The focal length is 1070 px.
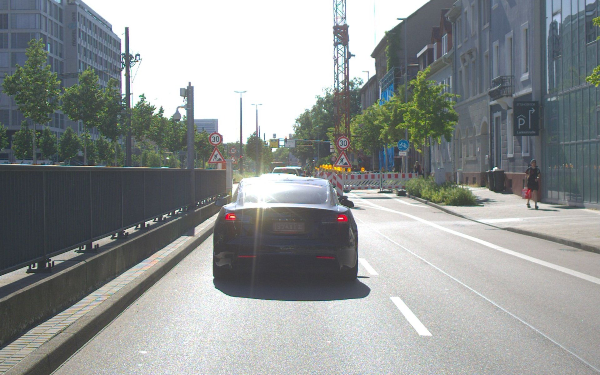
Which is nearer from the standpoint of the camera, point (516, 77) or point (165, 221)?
point (165, 221)

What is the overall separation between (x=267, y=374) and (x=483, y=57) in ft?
185

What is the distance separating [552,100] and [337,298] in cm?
3582

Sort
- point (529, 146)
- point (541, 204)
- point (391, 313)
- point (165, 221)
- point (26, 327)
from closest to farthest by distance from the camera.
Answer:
point (26, 327), point (391, 313), point (165, 221), point (541, 204), point (529, 146)

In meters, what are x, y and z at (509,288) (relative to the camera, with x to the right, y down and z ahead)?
(2.83, 1.40, 14.34)

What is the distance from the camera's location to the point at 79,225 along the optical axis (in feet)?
38.1

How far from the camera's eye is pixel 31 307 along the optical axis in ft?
28.5

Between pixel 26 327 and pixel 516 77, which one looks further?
pixel 516 77

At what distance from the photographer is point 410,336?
33.0ft

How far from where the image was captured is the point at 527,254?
2090 centimetres

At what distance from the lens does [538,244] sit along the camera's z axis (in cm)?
2413

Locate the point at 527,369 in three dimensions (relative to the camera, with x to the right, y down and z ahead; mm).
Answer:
(1810, 1461, 8464)

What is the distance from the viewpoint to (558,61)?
4524cm

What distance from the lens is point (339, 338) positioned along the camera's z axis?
9857 mm

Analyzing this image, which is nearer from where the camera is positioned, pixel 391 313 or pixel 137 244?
pixel 391 313

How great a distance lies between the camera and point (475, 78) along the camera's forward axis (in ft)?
216

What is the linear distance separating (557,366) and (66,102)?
109ft

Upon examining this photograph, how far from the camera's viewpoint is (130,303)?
1125cm

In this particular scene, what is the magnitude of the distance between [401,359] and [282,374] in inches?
45.8

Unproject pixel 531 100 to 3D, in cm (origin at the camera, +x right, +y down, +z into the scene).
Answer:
(1013, -359, 4657)

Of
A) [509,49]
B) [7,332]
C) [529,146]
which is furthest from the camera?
[509,49]

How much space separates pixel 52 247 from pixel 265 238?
12.6ft

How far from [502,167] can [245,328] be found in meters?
48.1
